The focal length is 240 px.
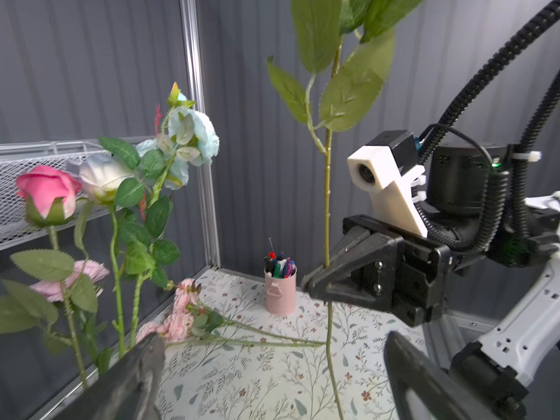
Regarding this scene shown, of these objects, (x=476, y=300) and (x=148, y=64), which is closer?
(x=148, y=64)

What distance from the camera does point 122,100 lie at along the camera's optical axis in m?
0.538

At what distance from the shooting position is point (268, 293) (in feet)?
2.179

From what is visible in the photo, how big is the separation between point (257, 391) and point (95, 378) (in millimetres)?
357

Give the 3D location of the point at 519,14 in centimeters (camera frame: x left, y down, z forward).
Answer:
(-47.2, -36.2, 48.0)

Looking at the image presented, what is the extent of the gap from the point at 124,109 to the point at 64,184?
0.384 meters

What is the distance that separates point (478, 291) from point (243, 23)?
94.9 cm

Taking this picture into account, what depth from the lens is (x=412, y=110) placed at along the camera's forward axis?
58.6cm

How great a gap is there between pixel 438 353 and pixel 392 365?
644mm

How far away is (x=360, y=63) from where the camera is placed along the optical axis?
0.131 m

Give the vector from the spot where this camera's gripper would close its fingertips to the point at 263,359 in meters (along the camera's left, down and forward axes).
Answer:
(0.037, 0.277, 0.453)

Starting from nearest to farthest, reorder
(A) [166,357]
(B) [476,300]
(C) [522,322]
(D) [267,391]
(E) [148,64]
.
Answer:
(C) [522,322] < (D) [267,391] < (A) [166,357] < (E) [148,64] < (B) [476,300]

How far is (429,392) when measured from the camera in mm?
70

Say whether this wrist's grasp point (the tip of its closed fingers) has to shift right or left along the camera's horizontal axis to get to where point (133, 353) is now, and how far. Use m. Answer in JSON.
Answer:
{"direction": "left", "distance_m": 0.046}

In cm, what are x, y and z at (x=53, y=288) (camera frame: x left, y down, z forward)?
(23.4, 7.6, 23.2)

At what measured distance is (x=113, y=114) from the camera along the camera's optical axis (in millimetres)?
524

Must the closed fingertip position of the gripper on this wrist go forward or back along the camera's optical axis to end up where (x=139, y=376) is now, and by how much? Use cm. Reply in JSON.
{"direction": "back", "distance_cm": 1.9}

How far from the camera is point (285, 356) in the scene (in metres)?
0.560

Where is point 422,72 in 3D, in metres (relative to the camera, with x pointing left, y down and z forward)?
(-0.329, -0.299, 0.557)

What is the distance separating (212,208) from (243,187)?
0.145 metres

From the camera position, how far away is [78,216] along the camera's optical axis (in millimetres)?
260

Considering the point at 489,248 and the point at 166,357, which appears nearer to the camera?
the point at 489,248

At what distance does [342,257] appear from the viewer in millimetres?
197

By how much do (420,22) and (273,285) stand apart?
0.678 meters

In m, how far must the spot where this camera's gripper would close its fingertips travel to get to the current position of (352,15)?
0.148

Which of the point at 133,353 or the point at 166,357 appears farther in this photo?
the point at 166,357

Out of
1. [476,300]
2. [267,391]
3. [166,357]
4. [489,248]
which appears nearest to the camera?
[489,248]
